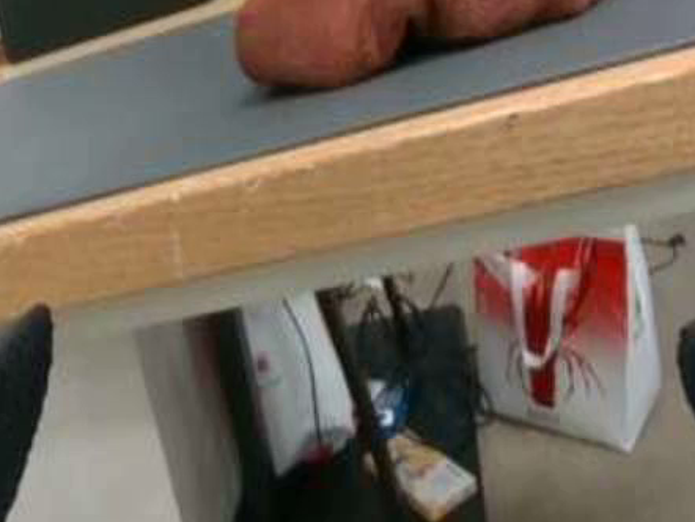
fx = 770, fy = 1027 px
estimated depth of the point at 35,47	79.8 centimetres
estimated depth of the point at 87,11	78.8 centimetres
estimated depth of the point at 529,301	139.6 centimetres
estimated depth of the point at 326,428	135.4 centimetres
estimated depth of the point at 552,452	138.2 centimetres
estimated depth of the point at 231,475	129.3 centimetres
